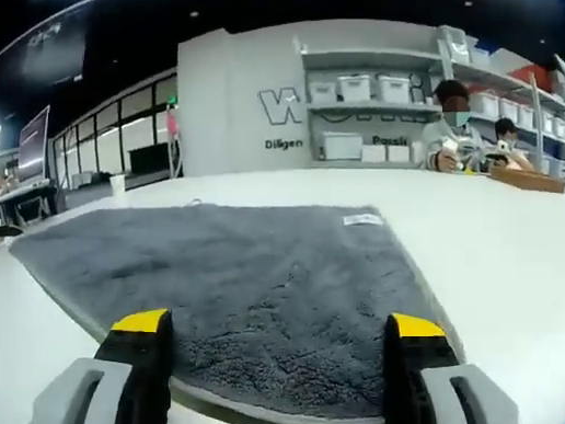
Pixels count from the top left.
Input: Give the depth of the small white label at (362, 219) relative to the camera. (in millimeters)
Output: About 313 millimeters from the camera.
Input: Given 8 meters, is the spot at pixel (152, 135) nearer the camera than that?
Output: yes
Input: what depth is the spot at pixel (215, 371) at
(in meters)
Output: Roughly 0.097 meters.
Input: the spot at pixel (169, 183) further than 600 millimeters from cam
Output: yes
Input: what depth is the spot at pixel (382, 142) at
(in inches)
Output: About 97.8 inches from the camera.
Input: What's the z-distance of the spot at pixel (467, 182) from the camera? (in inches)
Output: 24.0 inches.
